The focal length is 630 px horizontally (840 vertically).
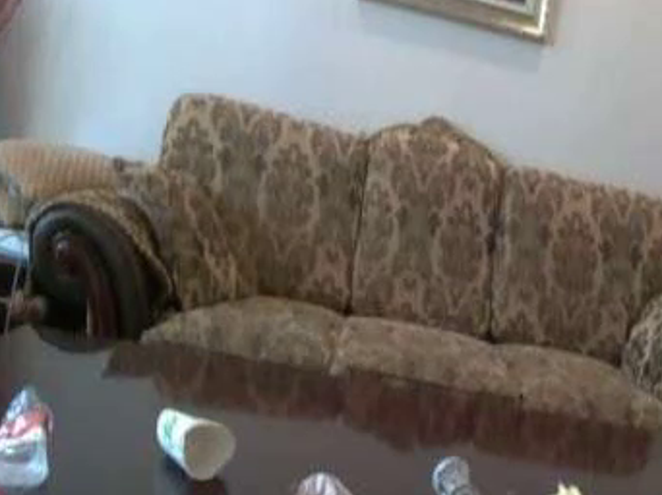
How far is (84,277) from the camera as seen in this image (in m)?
1.922

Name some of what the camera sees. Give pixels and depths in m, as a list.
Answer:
- bottle (10, 449): 0.842 m

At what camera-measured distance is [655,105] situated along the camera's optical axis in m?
2.572

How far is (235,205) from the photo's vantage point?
8.054 feet

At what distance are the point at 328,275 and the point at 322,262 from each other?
1.72 inches

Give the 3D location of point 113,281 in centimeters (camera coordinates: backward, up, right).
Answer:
(-191.9, -7.8, -60.0)

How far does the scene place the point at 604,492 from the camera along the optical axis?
3.390 ft

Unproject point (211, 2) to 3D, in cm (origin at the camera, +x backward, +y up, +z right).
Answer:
(-276.4, 73.9, -46.3)

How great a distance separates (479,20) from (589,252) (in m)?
0.873

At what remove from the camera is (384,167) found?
2.465m

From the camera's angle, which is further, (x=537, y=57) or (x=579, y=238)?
(x=537, y=57)

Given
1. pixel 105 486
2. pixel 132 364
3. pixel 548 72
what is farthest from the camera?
pixel 548 72

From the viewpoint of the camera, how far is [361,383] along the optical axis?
142.9 centimetres

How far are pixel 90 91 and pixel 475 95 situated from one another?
1580mm

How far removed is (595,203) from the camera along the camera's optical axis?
235.1 cm

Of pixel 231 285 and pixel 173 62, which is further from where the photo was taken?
pixel 173 62

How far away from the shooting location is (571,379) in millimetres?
1905

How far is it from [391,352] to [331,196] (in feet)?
2.291
